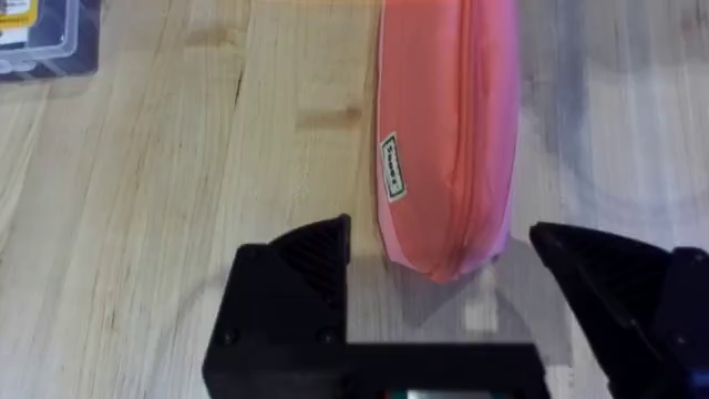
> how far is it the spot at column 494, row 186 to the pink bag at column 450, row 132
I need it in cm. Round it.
3 cm
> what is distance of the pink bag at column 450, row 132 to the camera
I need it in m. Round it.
0.19 m
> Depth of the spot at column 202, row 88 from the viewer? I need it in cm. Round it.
29 cm
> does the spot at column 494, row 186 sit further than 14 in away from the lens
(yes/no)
No
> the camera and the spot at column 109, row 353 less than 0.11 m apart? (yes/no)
No
